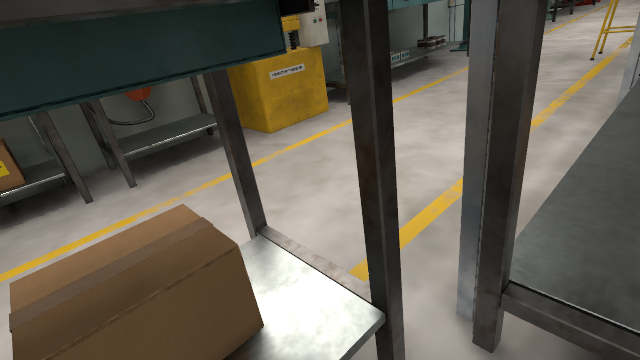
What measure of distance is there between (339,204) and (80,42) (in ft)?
4.01

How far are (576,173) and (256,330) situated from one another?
1.07m

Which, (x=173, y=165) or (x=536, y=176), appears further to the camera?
(x=173, y=165)

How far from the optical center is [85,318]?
1.601 ft

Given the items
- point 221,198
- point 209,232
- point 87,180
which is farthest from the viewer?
point 87,180

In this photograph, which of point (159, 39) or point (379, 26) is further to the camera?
point (379, 26)

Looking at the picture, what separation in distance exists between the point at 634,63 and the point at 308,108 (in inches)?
82.00

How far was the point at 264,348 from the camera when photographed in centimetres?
65.1

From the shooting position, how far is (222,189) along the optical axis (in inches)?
71.06

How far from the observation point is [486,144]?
64.1cm

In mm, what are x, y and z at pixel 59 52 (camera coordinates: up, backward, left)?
(125, -325, 256)

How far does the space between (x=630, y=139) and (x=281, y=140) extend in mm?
1852

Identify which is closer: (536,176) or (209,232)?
(209,232)

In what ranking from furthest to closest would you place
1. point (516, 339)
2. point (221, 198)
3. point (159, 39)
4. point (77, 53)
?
point (221, 198) → point (516, 339) → point (159, 39) → point (77, 53)

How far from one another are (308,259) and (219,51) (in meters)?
0.59

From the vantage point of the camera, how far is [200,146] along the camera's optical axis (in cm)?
255.7

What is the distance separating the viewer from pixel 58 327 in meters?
0.48

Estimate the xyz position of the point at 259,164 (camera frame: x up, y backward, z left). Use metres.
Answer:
(0.096, -2.049, 0.375)

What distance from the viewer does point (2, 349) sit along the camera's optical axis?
1.01 m

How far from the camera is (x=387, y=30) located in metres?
0.47

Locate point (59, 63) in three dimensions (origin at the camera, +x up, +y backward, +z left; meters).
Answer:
(0.115, -0.327, 0.257)

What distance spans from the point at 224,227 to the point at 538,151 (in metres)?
1.57

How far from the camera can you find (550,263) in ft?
2.42
